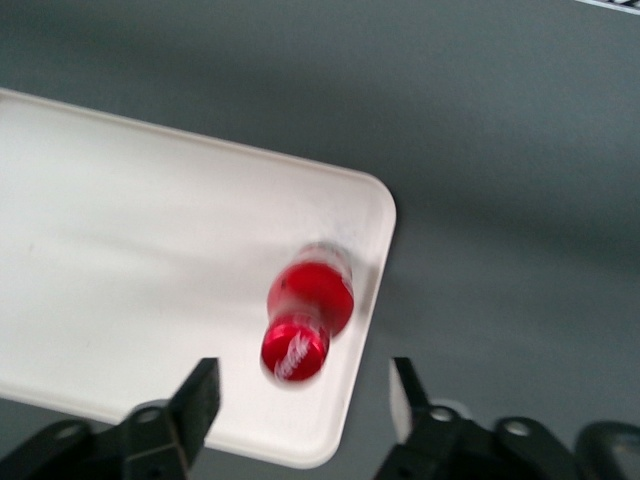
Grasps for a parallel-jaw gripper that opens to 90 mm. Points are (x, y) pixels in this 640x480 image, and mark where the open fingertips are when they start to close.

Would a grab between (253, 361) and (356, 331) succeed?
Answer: Yes

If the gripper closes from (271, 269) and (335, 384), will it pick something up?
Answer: Yes

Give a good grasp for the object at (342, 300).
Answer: [[250, 309], [352, 324]]

